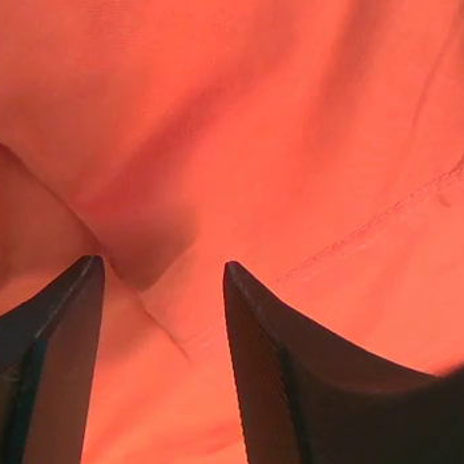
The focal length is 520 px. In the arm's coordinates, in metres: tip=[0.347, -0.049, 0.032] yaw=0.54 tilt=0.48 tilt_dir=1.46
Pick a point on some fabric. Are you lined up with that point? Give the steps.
Fabric: at (326, 85)
Spot straight below the gripper: (144, 240)
Offset right in the image ≈ 0.058 m
Offset up in the image ≈ 0.044 m
Image right, in the arm's axes = (cos(yaw), sin(yaw)) = (cos(0.54), sin(0.54)) = (0.858, 0.514)
Image up, in the arm's axes = (-sin(yaw), cos(yaw)) = (-0.514, 0.858)
Move = offset right × image right + offset up × image up = 0.058 × (0.858, 0.514) + 0.044 × (-0.514, 0.858) = (0.027, 0.068) m
Goal = tip + move = (0.347, -0.049) + (0.027, 0.068) = (0.374, 0.019) m
Distance to move = √(0.027² + 0.068²) = 0.073 m
Lined up (within 0.02 m)? 0.073 ≥ 0.02, so no
